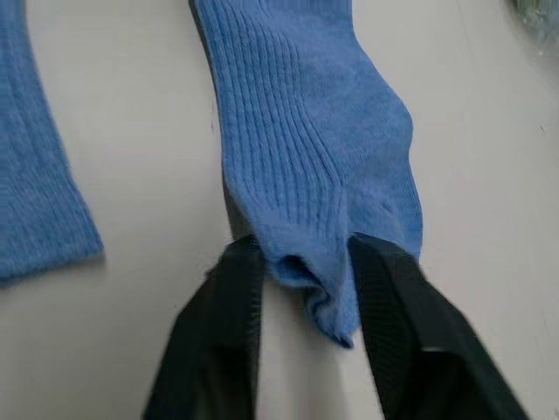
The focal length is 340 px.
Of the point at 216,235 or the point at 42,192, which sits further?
the point at 216,235

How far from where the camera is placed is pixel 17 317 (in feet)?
0.228

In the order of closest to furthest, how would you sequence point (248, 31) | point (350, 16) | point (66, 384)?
1. point (66, 384)
2. point (248, 31)
3. point (350, 16)

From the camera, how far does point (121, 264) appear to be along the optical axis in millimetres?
82

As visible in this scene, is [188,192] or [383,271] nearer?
[383,271]

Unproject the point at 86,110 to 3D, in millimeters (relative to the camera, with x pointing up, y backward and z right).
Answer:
(25, -87, -50)

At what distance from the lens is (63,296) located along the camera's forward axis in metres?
0.075

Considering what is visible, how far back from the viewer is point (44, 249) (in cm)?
7.3

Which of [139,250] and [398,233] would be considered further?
[398,233]

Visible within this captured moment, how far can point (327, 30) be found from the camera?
0.149 metres

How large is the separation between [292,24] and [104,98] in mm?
81

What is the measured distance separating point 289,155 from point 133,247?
58 millimetres

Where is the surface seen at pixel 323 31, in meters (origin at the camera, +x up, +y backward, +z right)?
(0.077, -0.148, 0.019)

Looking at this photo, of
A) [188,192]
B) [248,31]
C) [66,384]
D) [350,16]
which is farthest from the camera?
[350,16]

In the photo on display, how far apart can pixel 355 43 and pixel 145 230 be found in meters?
0.127

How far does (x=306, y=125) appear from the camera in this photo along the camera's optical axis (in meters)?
0.122

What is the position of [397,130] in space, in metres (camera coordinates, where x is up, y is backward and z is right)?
(0.034, -0.150, 0.052)

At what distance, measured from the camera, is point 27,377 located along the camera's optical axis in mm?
69

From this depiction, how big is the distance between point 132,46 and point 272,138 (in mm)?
50

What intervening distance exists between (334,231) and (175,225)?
1.95 inches

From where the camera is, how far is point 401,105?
6.17 inches

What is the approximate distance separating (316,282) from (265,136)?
5.1cm

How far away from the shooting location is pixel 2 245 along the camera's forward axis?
0.069 metres
